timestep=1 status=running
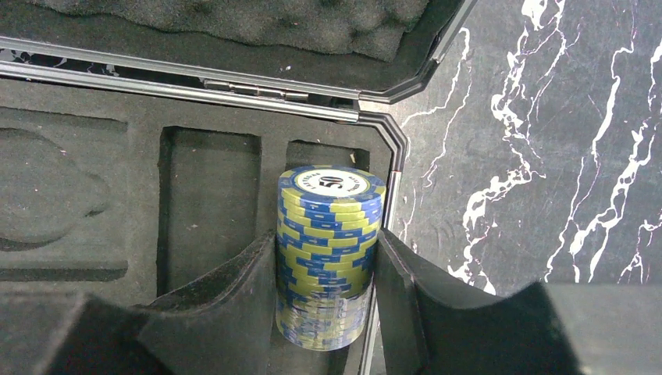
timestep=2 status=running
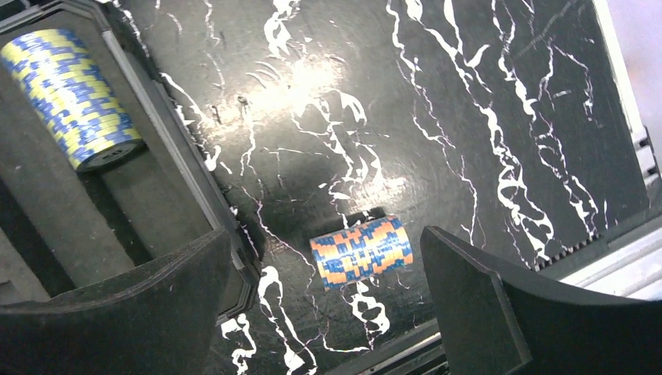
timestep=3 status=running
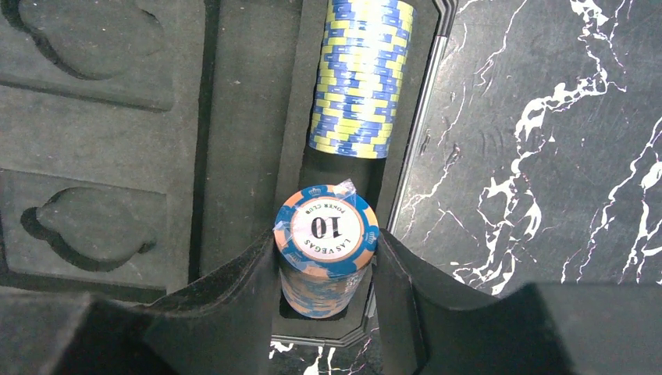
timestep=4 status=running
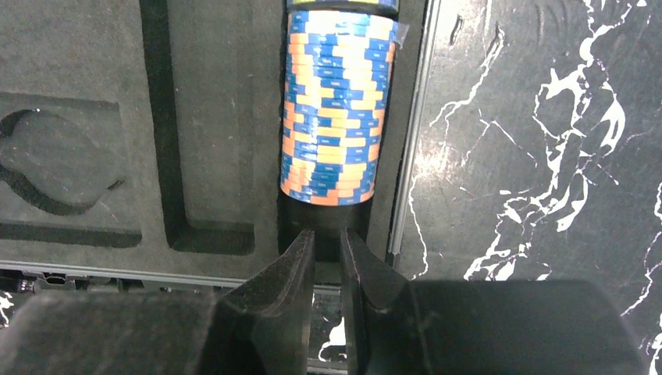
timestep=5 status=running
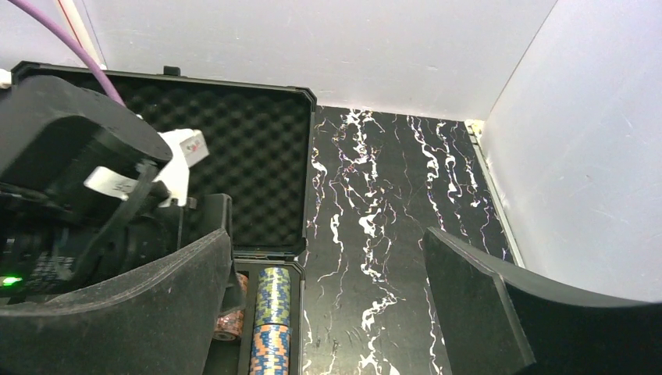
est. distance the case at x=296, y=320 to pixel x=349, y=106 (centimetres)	48
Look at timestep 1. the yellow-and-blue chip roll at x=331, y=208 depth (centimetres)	11
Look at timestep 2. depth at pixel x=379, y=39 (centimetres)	26
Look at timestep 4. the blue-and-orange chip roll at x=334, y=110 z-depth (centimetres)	12
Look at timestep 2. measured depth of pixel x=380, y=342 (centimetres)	29
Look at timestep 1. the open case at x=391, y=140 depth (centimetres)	16
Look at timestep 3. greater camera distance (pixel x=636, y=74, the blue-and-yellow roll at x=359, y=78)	pixel x=636, y=74
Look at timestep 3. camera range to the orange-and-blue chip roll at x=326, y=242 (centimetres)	13
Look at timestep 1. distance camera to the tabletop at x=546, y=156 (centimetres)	25
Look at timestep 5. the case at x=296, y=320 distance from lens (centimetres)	39
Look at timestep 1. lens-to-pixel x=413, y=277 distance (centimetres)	9
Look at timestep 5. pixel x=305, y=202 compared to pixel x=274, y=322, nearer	pixel x=274, y=322
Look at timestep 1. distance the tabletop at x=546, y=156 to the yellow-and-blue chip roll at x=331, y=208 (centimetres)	21
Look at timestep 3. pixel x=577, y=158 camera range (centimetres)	23
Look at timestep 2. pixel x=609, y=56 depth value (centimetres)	28
